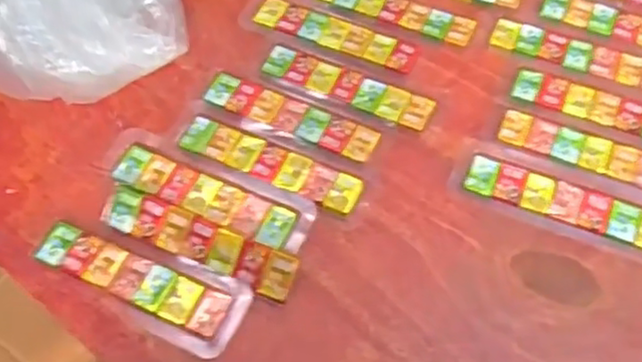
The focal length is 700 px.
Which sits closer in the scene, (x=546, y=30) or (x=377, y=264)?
(x=377, y=264)

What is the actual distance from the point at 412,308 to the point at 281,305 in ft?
0.245

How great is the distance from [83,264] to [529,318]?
10.09 inches

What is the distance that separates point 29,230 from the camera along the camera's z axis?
1.396ft

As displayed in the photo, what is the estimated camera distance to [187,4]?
0.523 m

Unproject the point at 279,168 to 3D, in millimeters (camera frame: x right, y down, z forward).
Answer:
(-26, -8, 437)

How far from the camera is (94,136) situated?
1.522 ft

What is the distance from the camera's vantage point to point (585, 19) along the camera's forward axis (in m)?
0.493

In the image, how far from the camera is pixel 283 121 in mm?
455

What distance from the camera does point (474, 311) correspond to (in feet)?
1.293

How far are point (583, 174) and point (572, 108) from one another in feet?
0.168

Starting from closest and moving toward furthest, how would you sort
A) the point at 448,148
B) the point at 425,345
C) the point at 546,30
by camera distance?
the point at 425,345 → the point at 448,148 → the point at 546,30

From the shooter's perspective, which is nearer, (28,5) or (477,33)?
(28,5)

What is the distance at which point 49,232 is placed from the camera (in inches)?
16.47

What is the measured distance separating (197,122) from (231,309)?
5.20 inches

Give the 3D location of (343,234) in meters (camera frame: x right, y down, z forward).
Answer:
(0.014, 0.032, 0.418)

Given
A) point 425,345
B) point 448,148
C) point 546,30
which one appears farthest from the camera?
point 546,30

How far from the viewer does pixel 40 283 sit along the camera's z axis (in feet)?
1.345

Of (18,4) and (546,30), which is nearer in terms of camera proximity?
(18,4)

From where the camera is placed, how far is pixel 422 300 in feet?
1.308

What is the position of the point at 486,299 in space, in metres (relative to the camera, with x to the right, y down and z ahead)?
(0.095, 0.067, 0.398)

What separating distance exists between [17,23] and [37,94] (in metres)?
0.044

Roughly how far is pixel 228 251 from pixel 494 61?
0.744 feet
